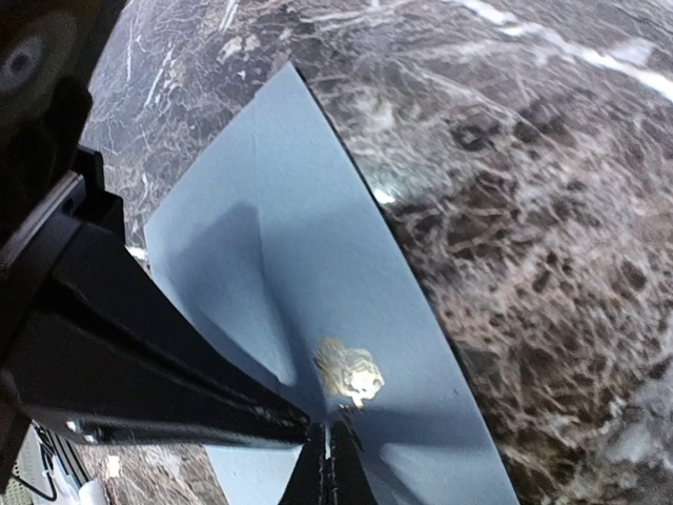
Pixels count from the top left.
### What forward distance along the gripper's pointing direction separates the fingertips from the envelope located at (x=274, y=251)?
Along the gripper's pointing direction, the envelope located at (x=274, y=251) lies ahead of the fingertips by 43 mm.

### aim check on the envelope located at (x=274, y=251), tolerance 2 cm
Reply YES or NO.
NO

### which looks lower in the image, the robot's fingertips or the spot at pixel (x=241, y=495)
The spot at pixel (x=241, y=495) is lower in the image.

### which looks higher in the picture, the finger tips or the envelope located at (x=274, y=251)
In the picture, the envelope located at (x=274, y=251) appears higher than the finger tips.

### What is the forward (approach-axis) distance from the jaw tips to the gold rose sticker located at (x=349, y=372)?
The approach depth from the fingertips to the gold rose sticker located at (x=349, y=372) is about 11 mm.

